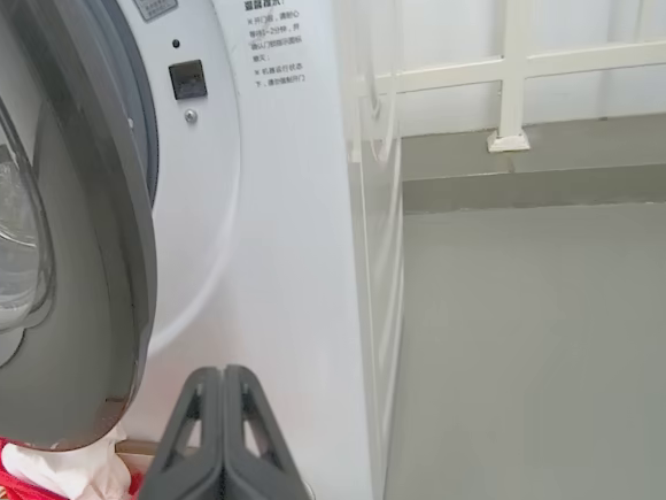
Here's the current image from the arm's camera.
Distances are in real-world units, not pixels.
The distance of pixel (603,152) from pixel (411,110) is about 0.40 m.
Weighing pixel (664,466) against pixel (314,283) for camera distance, the nearer is pixel (314,283).
From the lens, pixel (179,24) is about 0.36 m away.
The z-distance from the camera to pixel (603,152) is 1.26 m.
Measured from the camera, pixel (515,375) is 0.80 m away.
From where the picture was taken, pixel (516,115) is about 1.29 m away.
